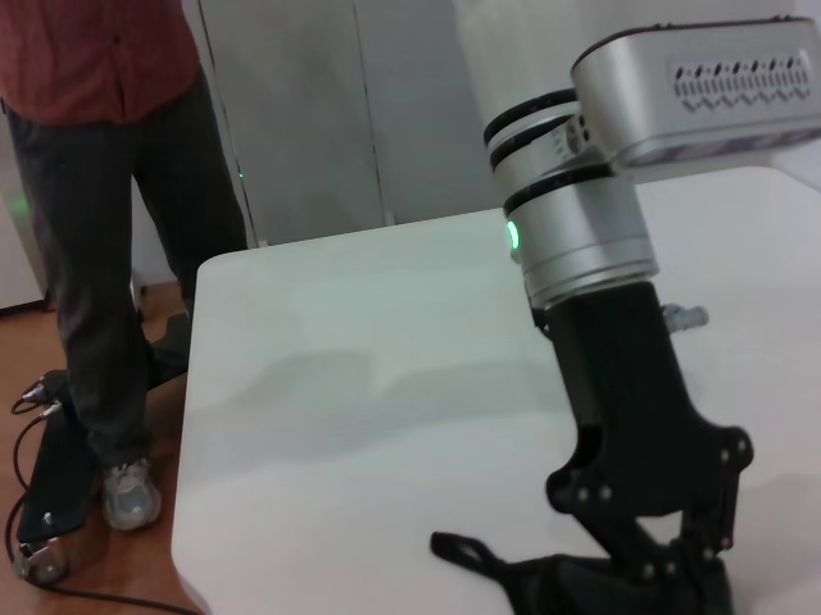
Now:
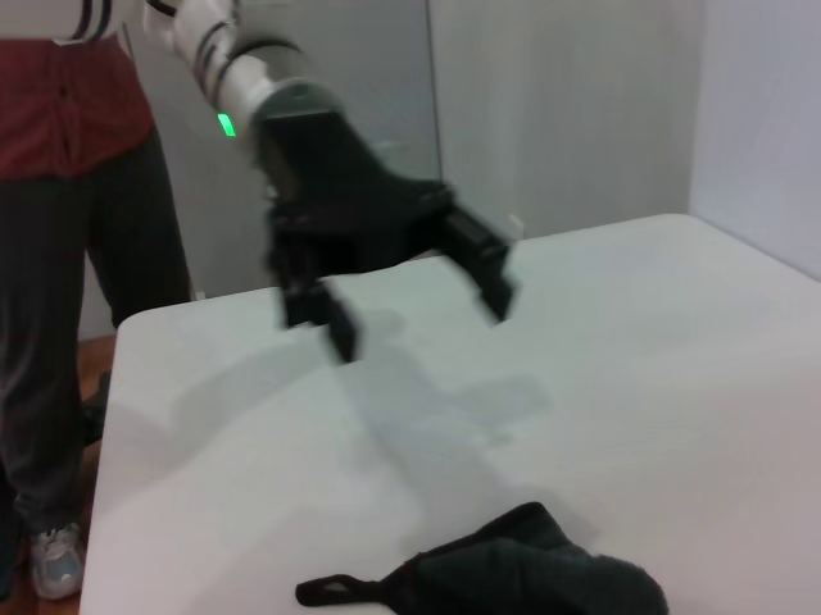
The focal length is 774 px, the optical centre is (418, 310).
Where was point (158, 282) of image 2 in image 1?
[225, 229]
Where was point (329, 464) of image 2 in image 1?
[405, 413]
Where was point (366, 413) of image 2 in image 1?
[441, 364]
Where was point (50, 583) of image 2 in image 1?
[122, 515]
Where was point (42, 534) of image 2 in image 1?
[114, 469]
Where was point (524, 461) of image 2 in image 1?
hidden
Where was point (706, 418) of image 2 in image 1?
[791, 380]
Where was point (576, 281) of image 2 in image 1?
[654, 237]
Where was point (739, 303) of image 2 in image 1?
out of view
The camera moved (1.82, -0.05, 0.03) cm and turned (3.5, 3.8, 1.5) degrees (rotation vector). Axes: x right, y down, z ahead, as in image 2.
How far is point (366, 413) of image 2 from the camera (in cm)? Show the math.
In image 1: (441, 364)
Lens distortion: small
Corrected for the turn = (441, 364) rotated by (-3.5, -3.8, -1.5) degrees = (392, 412)
Parallax in x = 392 - 366 = 26 px
Pixels from centre = 392 - 418 = -26 px
Depth = (focal length × move right - pixels from centre × move ahead) / parallax = (774 × 1.82 - (-26) × 0.03) / 26 = (1408.68 - (-0.78)) / 26 = 1409.46 / 26 = 54.2 cm
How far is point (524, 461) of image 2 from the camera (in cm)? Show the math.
In image 1: hidden, so can't triangulate
Depth ≈ 48.2 cm
